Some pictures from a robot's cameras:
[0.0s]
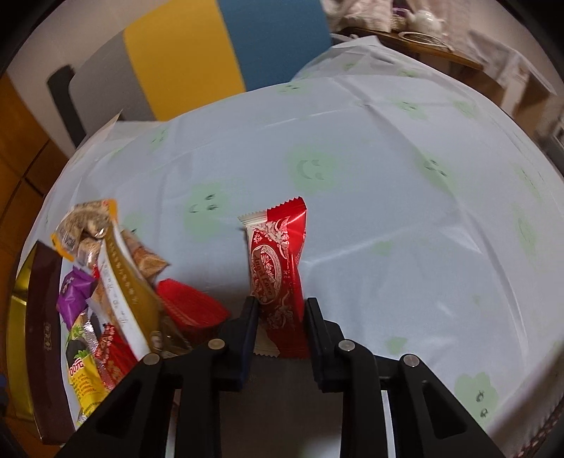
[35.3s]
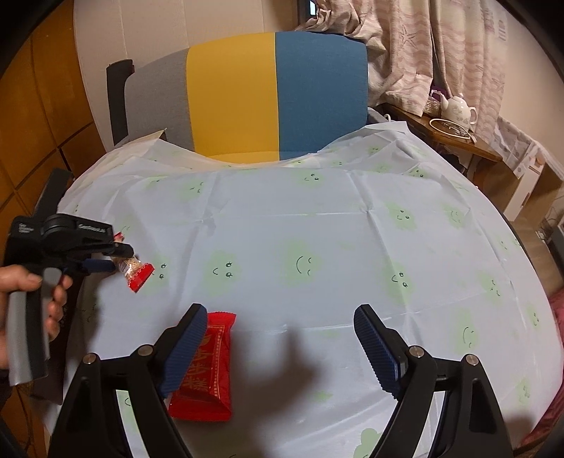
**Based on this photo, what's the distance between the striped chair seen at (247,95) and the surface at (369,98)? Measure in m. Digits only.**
0.566

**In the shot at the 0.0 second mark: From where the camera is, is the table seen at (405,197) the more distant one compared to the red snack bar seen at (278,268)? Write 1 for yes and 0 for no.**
1

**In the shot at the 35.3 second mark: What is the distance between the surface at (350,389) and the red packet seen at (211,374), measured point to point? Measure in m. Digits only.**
0.129

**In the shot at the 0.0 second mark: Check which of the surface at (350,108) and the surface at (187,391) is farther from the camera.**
surface at (350,108)

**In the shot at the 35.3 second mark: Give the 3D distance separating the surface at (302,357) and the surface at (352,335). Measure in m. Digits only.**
0.054

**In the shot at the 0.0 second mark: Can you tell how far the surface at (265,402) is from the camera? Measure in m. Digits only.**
0.105

